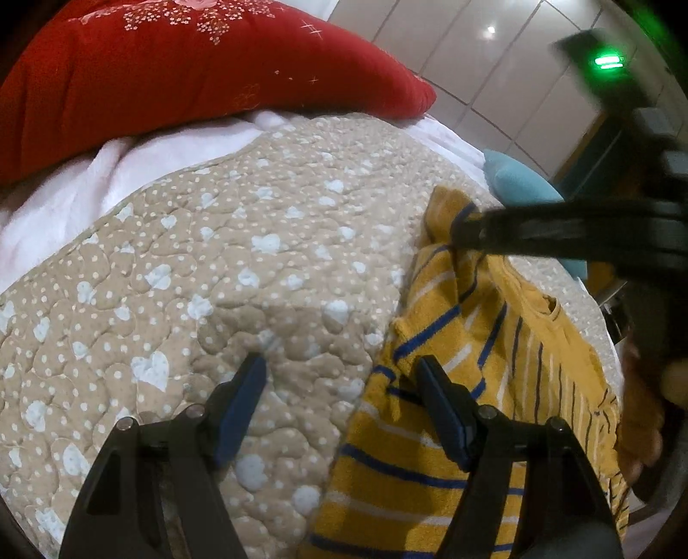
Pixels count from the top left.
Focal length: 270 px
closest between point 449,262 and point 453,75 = point 449,262
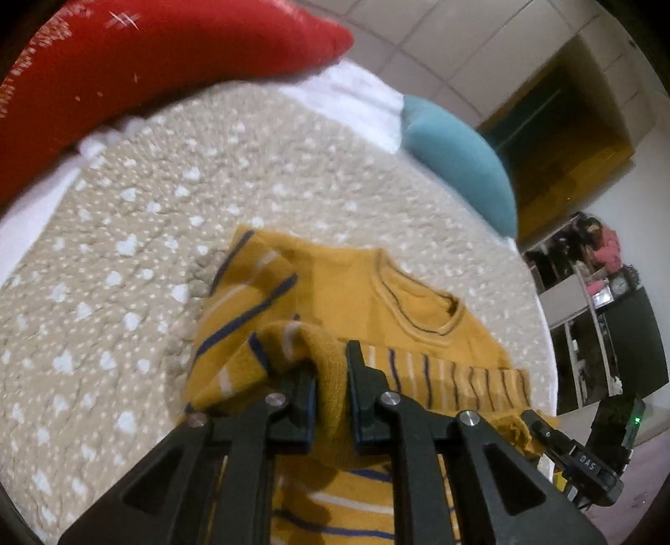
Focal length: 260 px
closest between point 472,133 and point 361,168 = point 361,168
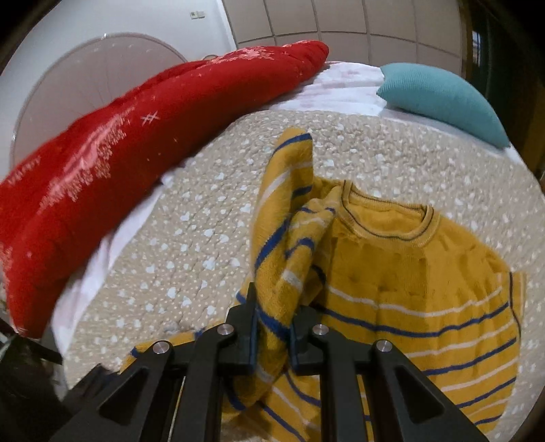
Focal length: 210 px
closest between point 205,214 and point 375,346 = point 375,346
